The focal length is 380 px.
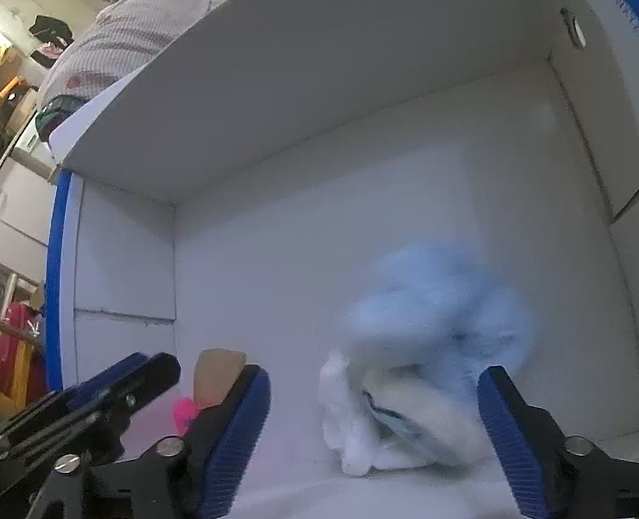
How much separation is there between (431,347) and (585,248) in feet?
0.31

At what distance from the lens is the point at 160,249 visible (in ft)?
1.02

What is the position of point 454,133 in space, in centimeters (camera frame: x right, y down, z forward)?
(7.5, -7.3, 19.7)

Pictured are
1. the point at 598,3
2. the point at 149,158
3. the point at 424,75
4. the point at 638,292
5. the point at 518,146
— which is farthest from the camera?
the point at 149,158

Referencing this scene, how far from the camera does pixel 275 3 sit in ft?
0.48

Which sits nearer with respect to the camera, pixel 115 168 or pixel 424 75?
pixel 424 75

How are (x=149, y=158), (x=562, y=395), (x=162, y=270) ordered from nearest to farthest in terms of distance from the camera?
(x=562, y=395)
(x=149, y=158)
(x=162, y=270)

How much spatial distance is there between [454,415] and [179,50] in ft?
0.72

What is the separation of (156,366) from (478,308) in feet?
0.51

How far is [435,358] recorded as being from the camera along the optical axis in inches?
5.84

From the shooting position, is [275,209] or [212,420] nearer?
[212,420]

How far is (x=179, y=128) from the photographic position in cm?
22.8

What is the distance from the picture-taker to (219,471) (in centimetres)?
7.1

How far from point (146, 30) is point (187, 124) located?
0.55 m

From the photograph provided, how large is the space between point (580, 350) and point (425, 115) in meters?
0.16

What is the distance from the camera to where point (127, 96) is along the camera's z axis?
0.19 meters

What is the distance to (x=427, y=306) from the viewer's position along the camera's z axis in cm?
12.8

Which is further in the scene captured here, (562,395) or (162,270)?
(162,270)

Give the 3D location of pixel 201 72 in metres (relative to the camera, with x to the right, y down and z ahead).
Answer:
(-0.068, -0.103, 0.183)

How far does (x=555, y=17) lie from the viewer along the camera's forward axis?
13.2 centimetres

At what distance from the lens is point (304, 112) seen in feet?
0.75

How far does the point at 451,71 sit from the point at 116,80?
53.5 cm

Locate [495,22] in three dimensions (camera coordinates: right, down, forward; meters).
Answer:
(0.085, -0.125, 0.151)
